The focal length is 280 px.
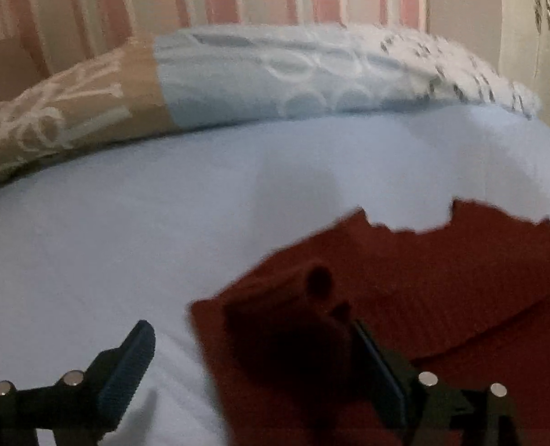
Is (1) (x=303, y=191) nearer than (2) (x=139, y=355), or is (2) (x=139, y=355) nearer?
(2) (x=139, y=355)

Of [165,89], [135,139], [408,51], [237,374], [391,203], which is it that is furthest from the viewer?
[408,51]

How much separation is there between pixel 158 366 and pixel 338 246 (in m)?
0.182

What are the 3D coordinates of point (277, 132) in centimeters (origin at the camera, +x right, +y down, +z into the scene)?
(0.6, -15.3, 45.8)

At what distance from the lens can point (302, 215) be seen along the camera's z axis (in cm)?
30.0

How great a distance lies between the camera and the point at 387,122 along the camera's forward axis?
1.607ft

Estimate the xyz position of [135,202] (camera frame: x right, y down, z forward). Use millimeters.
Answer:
(-184, -30, 337)

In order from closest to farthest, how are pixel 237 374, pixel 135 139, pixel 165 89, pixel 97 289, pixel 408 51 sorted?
pixel 237 374 < pixel 97 289 < pixel 165 89 < pixel 135 139 < pixel 408 51

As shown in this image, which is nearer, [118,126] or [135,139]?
[118,126]

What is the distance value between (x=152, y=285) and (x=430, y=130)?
0.536 metres

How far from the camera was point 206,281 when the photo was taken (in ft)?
0.785

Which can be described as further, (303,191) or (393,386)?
(303,191)

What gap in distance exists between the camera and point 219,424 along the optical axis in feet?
0.485

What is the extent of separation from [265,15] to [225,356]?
1.491 metres

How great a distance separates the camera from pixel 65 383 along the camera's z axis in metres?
0.057

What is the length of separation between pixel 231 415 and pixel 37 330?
0.724 ft

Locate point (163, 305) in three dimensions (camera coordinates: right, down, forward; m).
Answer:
(-0.097, 0.071, 0.221)

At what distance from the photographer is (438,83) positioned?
0.507m

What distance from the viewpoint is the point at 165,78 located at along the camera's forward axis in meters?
0.434

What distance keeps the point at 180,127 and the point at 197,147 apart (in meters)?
0.082

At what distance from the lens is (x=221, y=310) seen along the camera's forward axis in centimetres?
20.1

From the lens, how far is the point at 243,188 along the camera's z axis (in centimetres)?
34.4

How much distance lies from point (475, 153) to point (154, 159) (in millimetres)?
571
